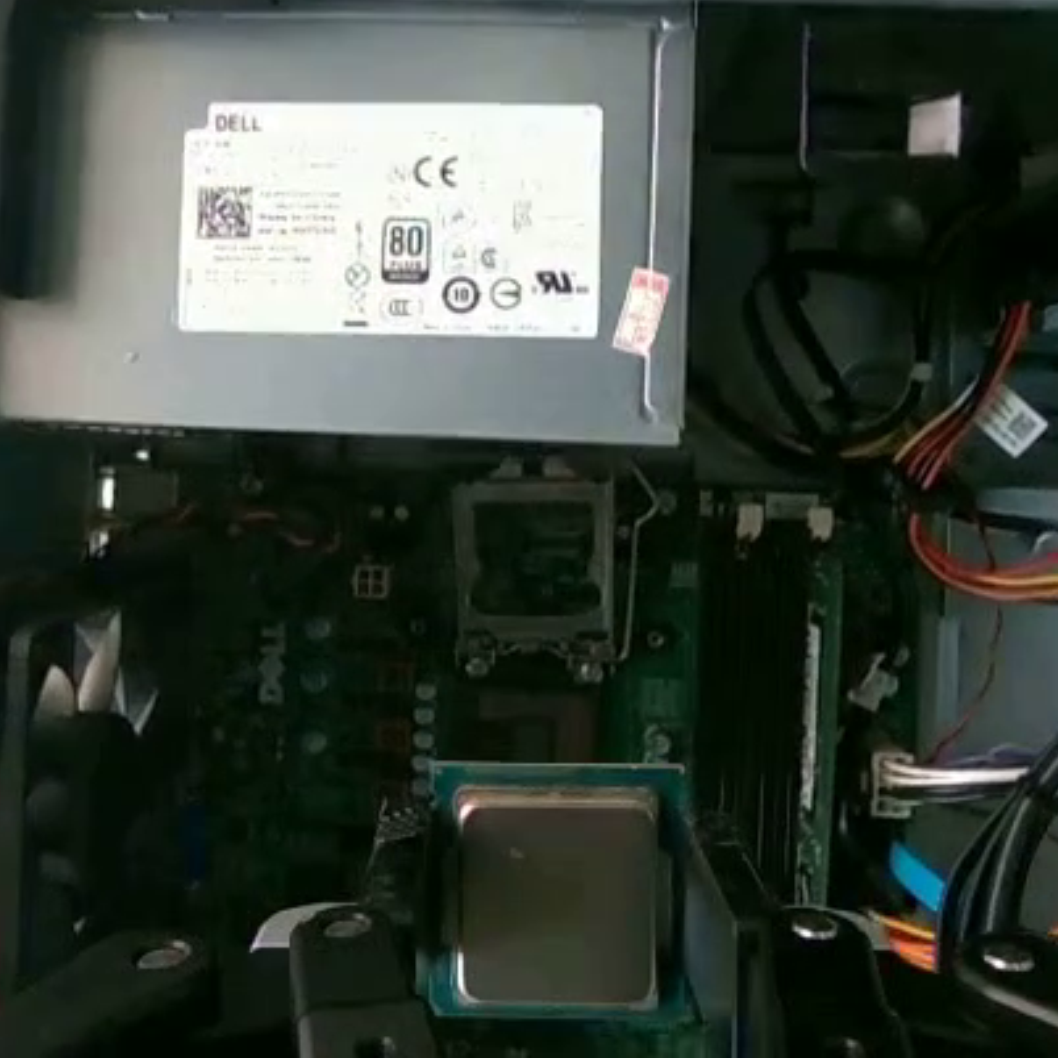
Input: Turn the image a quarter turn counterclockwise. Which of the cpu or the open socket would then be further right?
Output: the cpu
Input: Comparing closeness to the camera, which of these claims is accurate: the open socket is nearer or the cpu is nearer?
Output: the cpu is nearer
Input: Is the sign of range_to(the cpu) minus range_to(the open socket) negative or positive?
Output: negative
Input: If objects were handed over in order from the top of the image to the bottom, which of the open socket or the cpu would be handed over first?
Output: the open socket
